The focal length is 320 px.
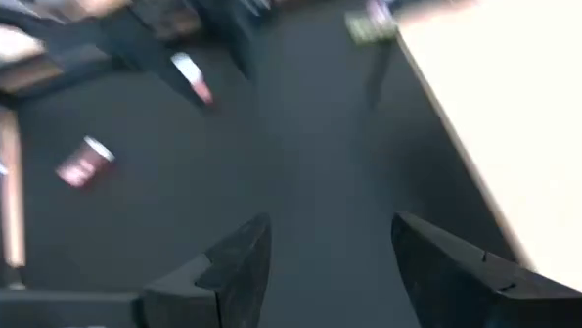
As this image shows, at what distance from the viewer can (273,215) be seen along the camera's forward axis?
40.3 centimetres

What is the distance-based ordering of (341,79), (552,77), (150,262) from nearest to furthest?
1. (552,77)
2. (150,262)
3. (341,79)

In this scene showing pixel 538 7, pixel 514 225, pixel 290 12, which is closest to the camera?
pixel 514 225

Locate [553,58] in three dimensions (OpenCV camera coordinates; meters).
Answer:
(0.239, -0.097, 0.280)

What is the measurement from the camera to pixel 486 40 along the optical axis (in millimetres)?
293

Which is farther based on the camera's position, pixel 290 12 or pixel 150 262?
pixel 290 12

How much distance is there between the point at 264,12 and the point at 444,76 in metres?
0.336

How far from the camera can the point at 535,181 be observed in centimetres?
24.3

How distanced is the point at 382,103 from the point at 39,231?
1.627ft

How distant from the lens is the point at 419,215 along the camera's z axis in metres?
0.386

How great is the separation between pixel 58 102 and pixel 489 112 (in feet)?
1.896

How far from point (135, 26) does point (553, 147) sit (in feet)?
1.052

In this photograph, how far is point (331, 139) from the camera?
0.434 m

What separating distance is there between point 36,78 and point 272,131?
37.7cm

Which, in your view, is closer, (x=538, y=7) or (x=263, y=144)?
(x=538, y=7)

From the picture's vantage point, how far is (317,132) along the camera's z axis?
17.31 inches

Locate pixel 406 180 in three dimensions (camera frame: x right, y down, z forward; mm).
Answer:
(149, 22, 404)

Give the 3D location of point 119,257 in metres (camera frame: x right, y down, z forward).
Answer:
(-0.216, 0.118, 0.401)

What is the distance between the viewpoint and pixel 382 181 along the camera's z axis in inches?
16.00

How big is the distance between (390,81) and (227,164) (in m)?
0.263

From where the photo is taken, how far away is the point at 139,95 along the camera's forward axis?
0.487 metres

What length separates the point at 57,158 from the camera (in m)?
0.460

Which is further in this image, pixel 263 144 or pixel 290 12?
pixel 290 12
